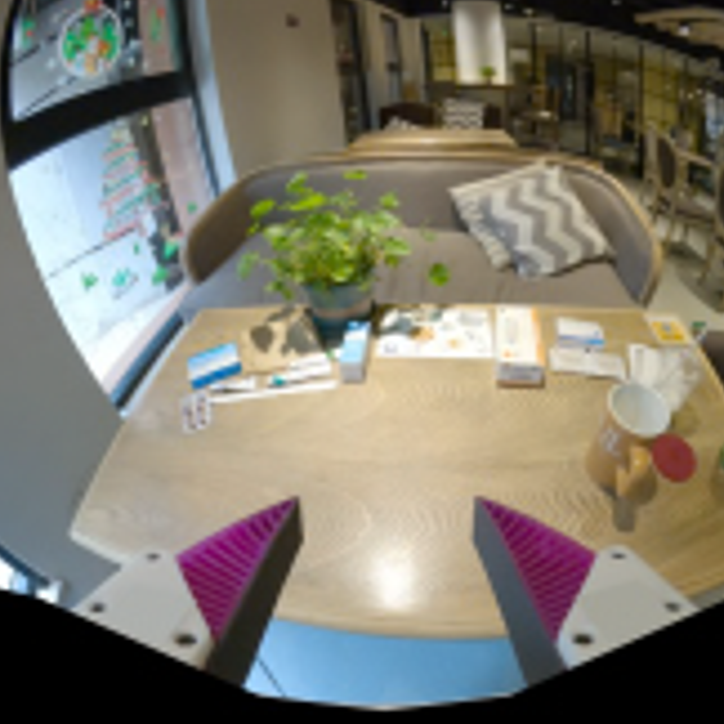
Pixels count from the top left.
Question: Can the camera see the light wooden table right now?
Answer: yep

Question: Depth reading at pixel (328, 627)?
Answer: 37.1 cm

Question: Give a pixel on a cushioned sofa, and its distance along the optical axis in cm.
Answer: (511, 207), 126.4 cm

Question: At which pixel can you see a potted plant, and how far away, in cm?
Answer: (337, 252), 63.7 cm

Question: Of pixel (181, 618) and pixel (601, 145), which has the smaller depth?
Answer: pixel (181, 618)

